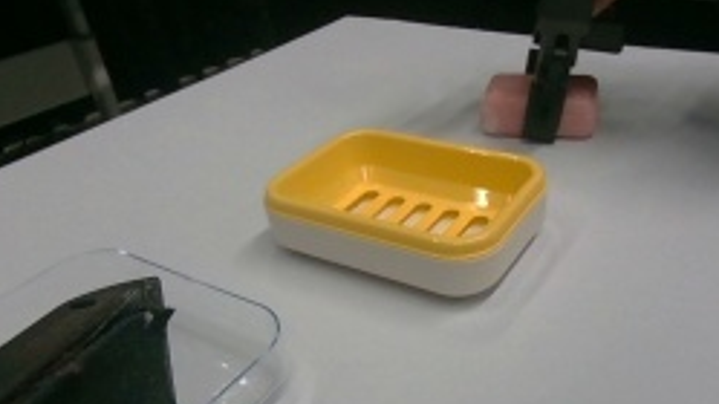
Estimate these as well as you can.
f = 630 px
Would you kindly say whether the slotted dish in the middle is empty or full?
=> It is empty
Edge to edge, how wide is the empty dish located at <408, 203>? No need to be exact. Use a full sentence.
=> The physical width of the empty dish located at <408, 203> comes out to 5 in.
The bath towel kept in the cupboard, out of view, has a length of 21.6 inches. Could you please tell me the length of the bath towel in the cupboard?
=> The bath towel in the cupboard is 21.6 inches long.
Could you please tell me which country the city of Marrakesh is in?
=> Morocco
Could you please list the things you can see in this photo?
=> There is a yellow and white slotted dish, a pink block held by a dark gripper, and a clear tray with a dark object at its corner, all on a pale table.
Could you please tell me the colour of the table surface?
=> White or light grey
